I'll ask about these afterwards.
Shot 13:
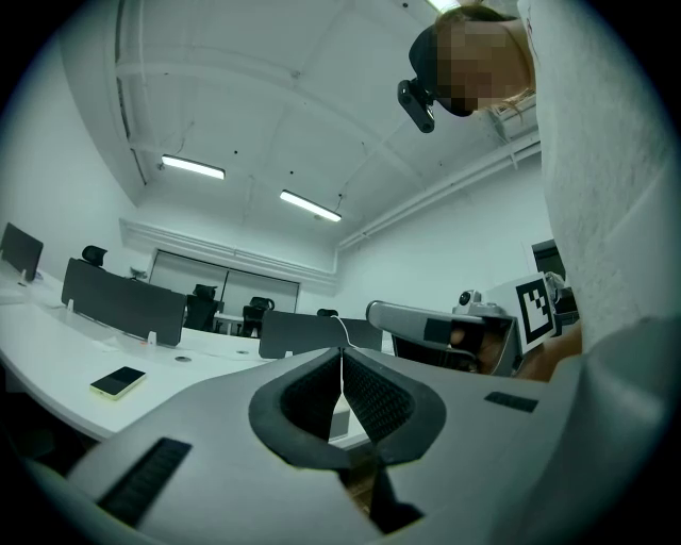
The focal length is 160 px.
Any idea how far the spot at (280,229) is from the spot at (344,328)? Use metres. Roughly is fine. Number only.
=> 3.6
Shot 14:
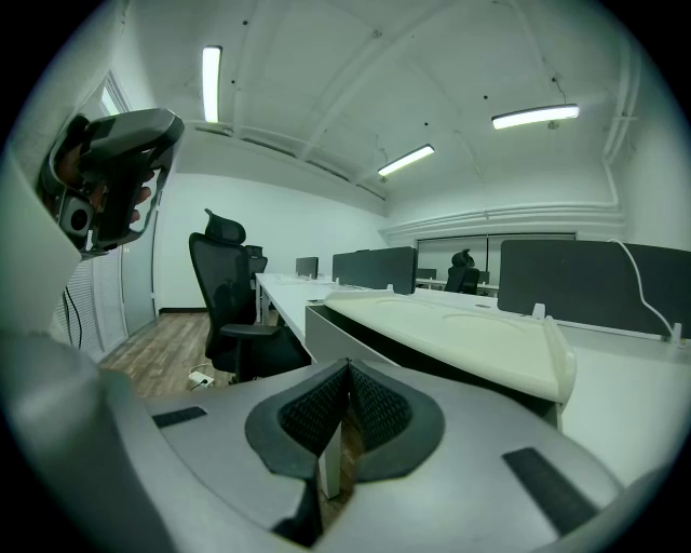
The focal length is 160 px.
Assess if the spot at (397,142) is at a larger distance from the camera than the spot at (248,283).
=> yes
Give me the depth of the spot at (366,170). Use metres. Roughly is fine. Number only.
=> 3.6
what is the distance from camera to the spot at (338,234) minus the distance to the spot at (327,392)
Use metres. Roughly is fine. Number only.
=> 3.8
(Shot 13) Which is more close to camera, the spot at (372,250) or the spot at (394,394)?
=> spot at (394,394)
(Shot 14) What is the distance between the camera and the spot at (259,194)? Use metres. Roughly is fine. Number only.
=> 2.8
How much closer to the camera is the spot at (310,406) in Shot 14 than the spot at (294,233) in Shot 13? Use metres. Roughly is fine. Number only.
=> 4.0
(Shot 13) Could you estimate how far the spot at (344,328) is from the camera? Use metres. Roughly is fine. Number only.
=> 0.9
